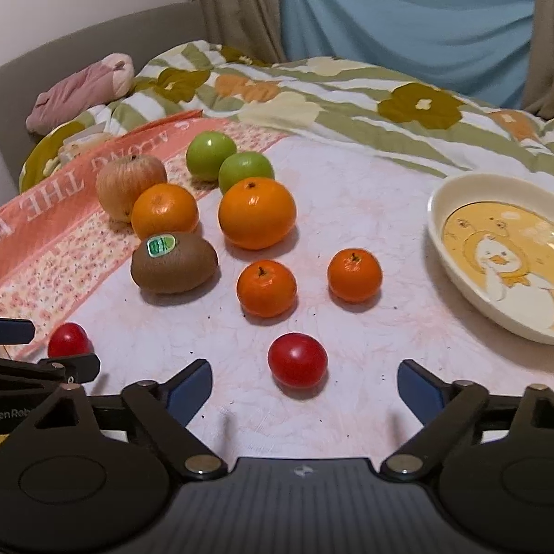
The physical width of the tomato located at x=298, y=360 comes out to 3 centimetres.
Looking at the tomato located at x=298, y=360 and the blue sheet located at x=464, y=46, the camera sits closer to the tomato.
In the real scene, the tomato located at x=298, y=360 and the pink patterned cloth located at x=106, y=79 are separated by 113 centimetres, point to point.
